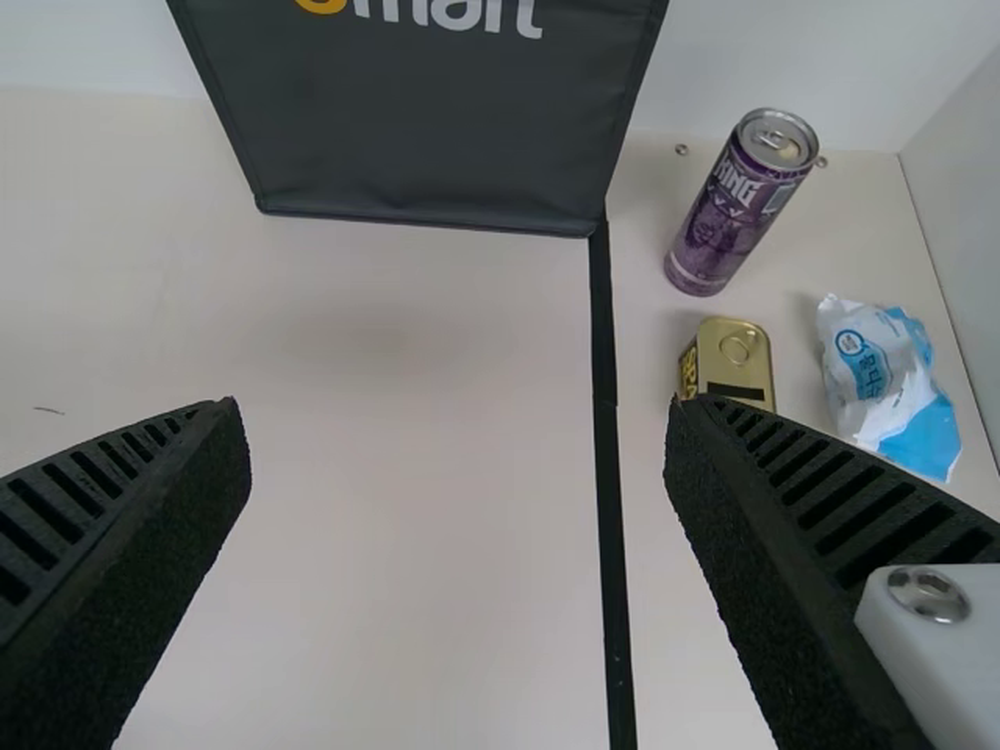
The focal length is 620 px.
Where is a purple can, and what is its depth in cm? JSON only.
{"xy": [769, 155], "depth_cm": 39.2}
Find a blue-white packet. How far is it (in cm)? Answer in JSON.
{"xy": [886, 402], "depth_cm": 42.1}
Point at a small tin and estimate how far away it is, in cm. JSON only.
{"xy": [727, 360], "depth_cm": 44.8}
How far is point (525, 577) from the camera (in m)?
0.415
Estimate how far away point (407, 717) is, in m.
0.374
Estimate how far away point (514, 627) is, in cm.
40.1
